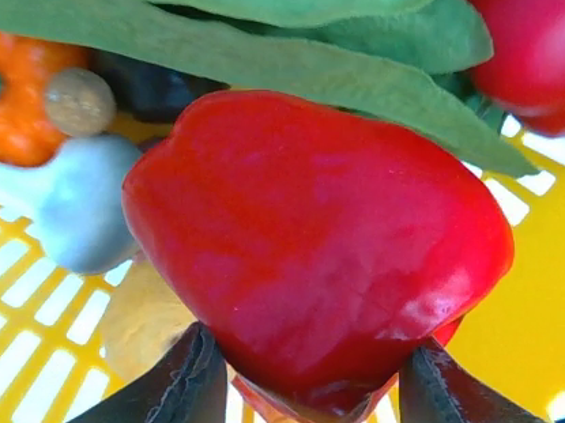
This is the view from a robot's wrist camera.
Prompt: Give an estimate of the distance between the red pepper at 312,237 and point 134,392.
[1] 2.5 cm
[2] 5.0 cm
Response: 2

Prompt: Work out which of the red pepper at 312,237 and point 90,193 is closer to the camera.
[1] point 90,193
[2] the red pepper at 312,237
Response: 2

Prompt: How far does the camera sit from point 356,154?
[1] 21.4 cm
[2] 13.3 cm
[3] 8.3 cm
[4] 5.1 cm
Response: 2

Prompt: I need to know: is point 210,200 over 24 cm from the camera?
[1] No
[2] Yes
Response: 1

Prompt: Do you think point 138,8 or point 243,362 is closer to the camera?
[1] point 243,362
[2] point 138,8
Response: 1

Prompt: From the camera, how far is point 94,182?
[1] 25.6 cm
[2] 17.0 cm
Response: 1

Prompt: If I drew a straight line from point 138,8 to point 243,362, how long would it be?
[1] 12.7 cm
[2] 6.0 cm
Response: 1

